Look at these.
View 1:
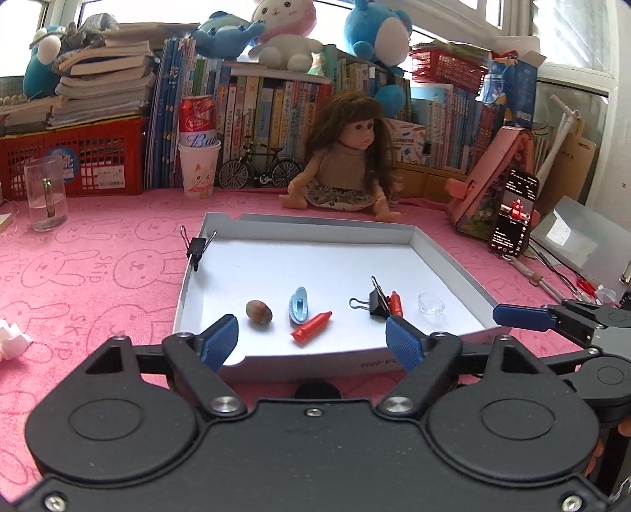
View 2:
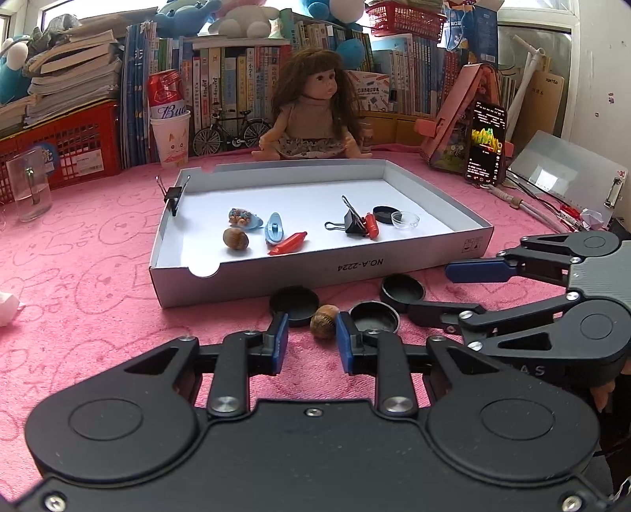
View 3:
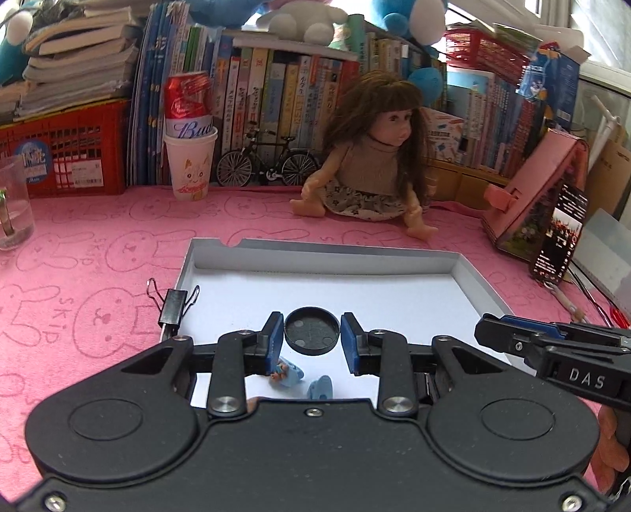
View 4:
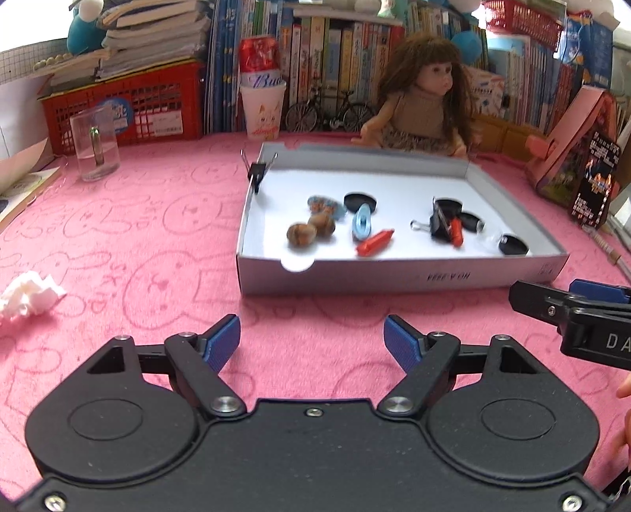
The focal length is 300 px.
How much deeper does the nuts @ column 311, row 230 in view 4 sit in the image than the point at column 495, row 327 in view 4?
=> 0.055 metres
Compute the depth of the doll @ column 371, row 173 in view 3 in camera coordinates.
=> 0.430 metres
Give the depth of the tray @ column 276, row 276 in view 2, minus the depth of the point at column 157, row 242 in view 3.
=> -0.099 metres
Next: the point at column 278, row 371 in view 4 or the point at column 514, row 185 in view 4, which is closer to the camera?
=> the point at column 278, row 371 in view 4
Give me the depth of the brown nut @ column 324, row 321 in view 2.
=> 0.174 metres
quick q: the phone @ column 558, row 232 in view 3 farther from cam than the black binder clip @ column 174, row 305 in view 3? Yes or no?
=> yes
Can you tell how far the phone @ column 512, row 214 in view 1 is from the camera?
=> 0.469 metres
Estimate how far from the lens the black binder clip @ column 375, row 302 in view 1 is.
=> 0.280 metres
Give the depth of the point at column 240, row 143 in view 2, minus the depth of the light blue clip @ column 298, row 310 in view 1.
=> 0.323 metres
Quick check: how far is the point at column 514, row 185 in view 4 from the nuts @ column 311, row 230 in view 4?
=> 0.431 metres
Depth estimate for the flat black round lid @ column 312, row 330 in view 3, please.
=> 0.167 metres
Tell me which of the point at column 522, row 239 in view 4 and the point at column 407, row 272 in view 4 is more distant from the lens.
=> the point at column 522, row 239 in view 4
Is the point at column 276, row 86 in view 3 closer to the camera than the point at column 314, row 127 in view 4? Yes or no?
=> yes
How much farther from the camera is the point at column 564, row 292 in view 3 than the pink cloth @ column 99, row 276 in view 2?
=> 0.159 metres
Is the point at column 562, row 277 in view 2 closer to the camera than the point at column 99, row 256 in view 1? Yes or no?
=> yes
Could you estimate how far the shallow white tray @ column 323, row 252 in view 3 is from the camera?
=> 0.293 metres
